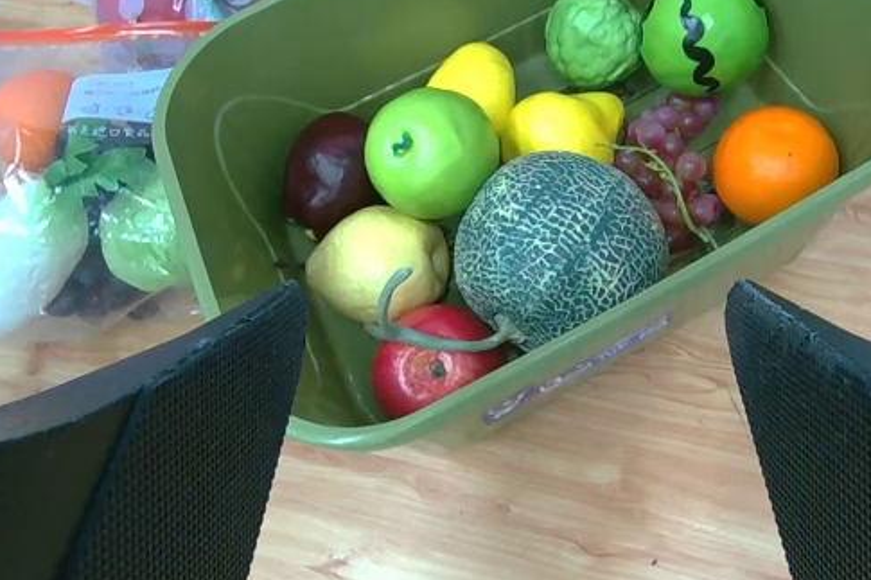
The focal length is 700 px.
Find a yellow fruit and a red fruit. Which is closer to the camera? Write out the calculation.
Yellow fruit: pixel (476, 70), depth ≈ 47.7 cm
Red fruit: pixel (412, 376), depth ≈ 37.6 cm
Compare the depths: 37.6 < 47.7
Closer to the camera: red fruit
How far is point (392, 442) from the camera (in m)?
0.291
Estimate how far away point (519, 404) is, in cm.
39.0
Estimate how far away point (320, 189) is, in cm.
44.8
